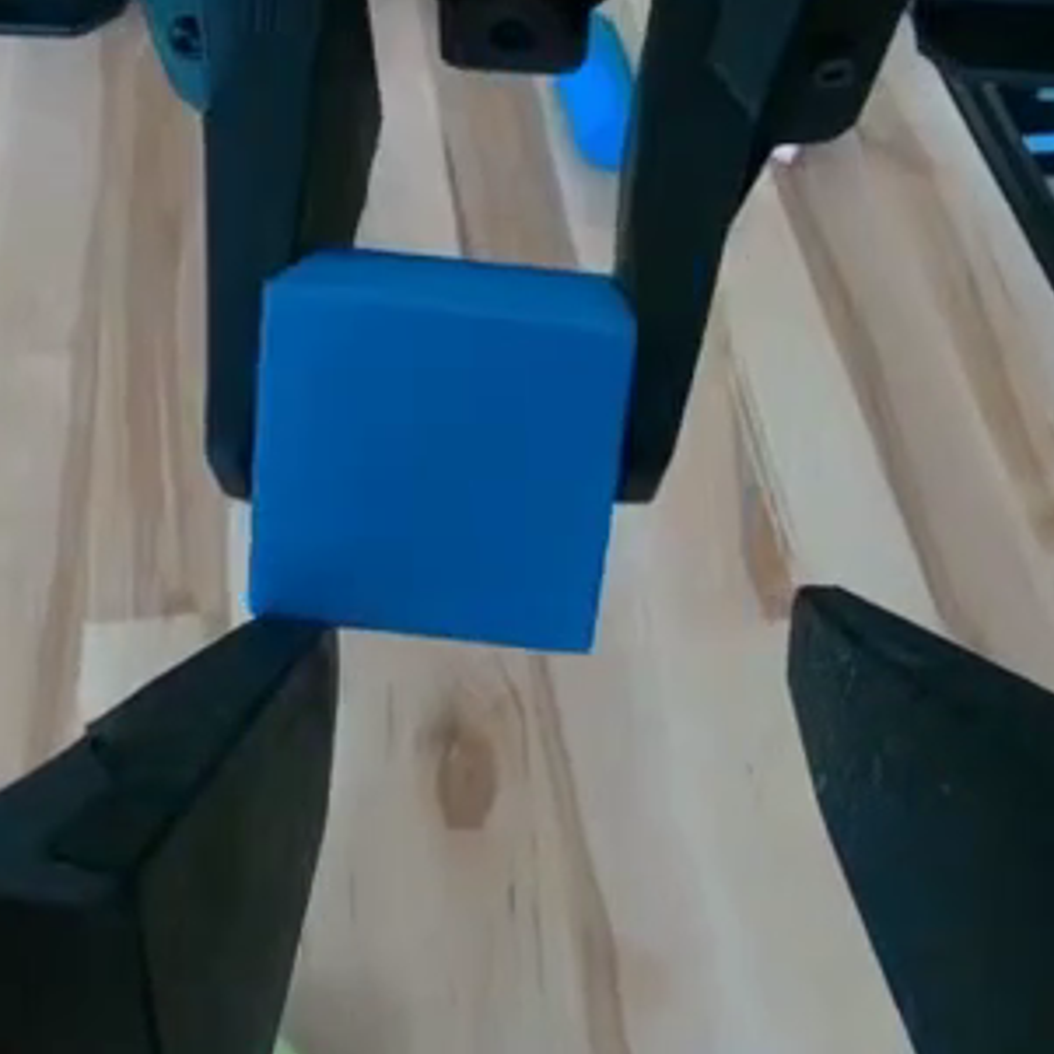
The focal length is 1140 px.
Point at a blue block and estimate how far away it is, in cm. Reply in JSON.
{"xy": [442, 362], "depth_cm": 10.4}
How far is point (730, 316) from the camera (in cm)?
41.7
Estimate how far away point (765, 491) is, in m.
0.376
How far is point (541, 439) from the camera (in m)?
0.106
